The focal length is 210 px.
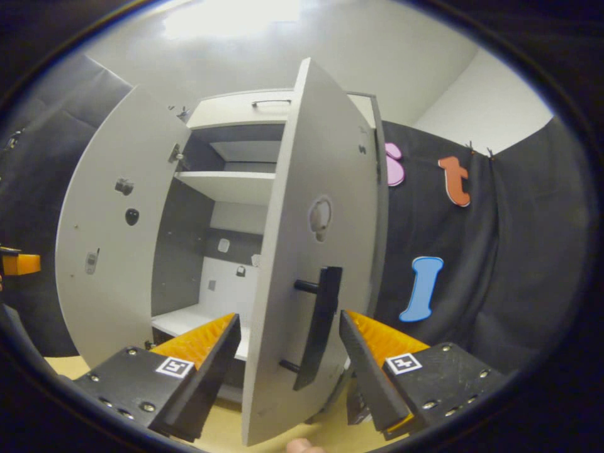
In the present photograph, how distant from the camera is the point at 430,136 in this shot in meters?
0.76

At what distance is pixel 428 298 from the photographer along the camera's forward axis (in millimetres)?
667

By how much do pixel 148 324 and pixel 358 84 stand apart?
219.9cm

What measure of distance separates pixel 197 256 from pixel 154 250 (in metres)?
0.24

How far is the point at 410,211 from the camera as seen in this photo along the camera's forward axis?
718 mm

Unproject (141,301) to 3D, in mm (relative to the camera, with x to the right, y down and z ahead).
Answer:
(-353, 189, 309)

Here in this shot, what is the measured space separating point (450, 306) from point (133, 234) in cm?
111.9

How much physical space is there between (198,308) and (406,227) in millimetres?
837

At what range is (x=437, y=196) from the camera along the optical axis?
70.8 cm

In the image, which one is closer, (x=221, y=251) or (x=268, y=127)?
(x=268, y=127)

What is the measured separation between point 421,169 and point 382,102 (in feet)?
4.55

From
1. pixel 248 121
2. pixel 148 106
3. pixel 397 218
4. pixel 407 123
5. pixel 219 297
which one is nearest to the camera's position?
pixel 148 106

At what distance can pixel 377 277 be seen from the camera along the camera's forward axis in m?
0.35

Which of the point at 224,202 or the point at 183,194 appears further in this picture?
the point at 224,202

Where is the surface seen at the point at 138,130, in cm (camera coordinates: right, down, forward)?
(-30.8, -21.5, 24.7)

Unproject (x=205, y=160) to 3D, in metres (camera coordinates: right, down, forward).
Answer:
(-0.298, -0.239, 0.545)

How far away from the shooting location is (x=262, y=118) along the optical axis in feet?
1.41

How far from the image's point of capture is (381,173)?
1.272 feet

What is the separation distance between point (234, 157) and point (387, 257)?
2.296 ft

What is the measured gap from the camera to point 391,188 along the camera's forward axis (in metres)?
0.74

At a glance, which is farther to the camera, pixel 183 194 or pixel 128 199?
pixel 183 194

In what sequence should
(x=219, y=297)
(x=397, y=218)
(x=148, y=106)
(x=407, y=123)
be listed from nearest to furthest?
1. (x=148, y=106)
2. (x=219, y=297)
3. (x=397, y=218)
4. (x=407, y=123)

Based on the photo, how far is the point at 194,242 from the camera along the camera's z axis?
0.57m
